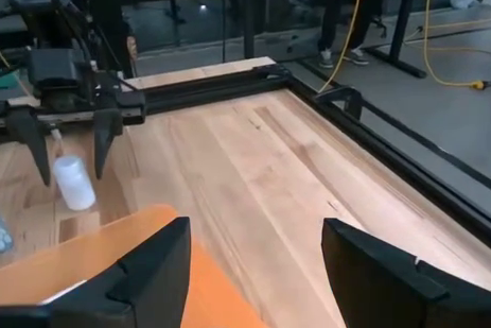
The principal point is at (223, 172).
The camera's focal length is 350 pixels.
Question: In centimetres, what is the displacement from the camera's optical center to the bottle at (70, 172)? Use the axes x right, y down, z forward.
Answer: (-17.4, 0.0, 37.6)

